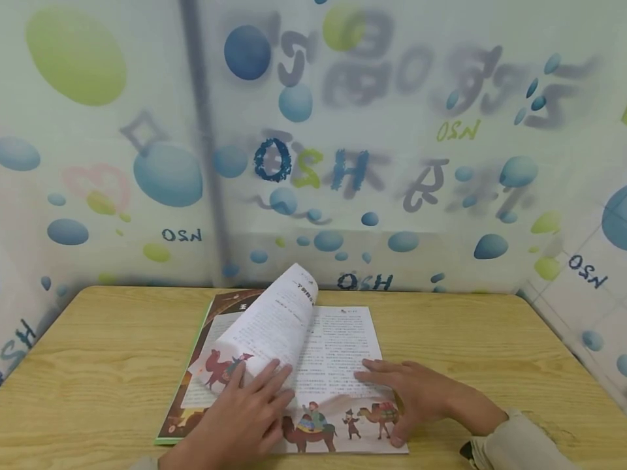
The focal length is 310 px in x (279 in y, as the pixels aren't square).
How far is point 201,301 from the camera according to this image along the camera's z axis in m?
0.65

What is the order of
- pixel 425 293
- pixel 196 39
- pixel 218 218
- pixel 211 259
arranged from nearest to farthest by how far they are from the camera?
pixel 196 39, pixel 218 218, pixel 211 259, pixel 425 293

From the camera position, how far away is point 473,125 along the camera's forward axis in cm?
51.0

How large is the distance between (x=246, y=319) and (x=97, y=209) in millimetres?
363

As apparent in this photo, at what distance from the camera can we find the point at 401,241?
623 millimetres

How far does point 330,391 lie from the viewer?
50.4cm

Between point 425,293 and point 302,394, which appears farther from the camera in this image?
point 425,293

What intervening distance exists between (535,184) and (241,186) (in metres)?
0.52

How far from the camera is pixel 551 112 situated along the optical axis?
0.51 m

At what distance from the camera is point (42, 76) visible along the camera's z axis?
0.41m

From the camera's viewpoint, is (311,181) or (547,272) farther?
(547,272)

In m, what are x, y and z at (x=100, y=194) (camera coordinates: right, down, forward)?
(-0.386, -0.081, 0.539)

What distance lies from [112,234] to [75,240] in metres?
0.07

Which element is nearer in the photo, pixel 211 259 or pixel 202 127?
pixel 202 127

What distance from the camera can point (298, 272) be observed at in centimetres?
61.3

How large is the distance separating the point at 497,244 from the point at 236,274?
543 millimetres

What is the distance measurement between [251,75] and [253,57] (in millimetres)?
25

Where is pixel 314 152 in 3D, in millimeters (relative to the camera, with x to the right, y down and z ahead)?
(1, -151, 511)

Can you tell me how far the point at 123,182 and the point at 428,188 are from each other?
0.54 meters

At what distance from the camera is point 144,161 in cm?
50.4

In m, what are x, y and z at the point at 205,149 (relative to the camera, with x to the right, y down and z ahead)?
(-0.177, -0.156, 0.498)

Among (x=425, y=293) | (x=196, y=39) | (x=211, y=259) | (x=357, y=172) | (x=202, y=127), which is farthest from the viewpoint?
(x=425, y=293)

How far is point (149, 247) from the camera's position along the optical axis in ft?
2.04
